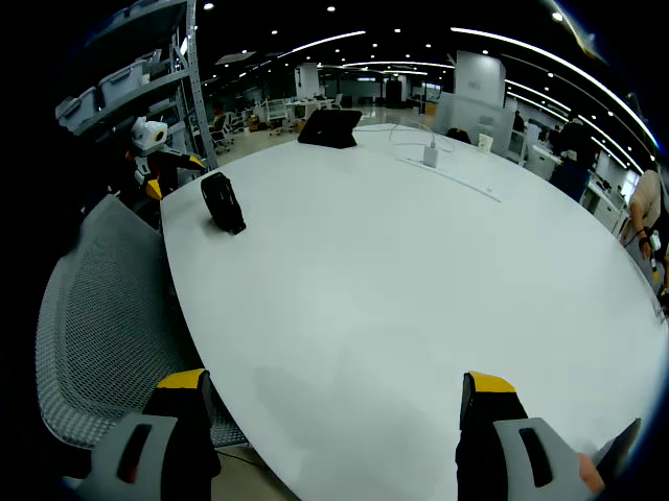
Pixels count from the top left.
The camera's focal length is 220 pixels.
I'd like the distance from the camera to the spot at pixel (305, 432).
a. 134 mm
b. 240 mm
a
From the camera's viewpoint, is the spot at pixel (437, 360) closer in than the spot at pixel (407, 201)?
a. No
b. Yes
b
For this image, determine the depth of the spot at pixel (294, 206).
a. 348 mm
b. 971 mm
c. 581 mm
a
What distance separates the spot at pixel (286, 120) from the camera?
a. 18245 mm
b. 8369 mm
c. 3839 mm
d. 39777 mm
c
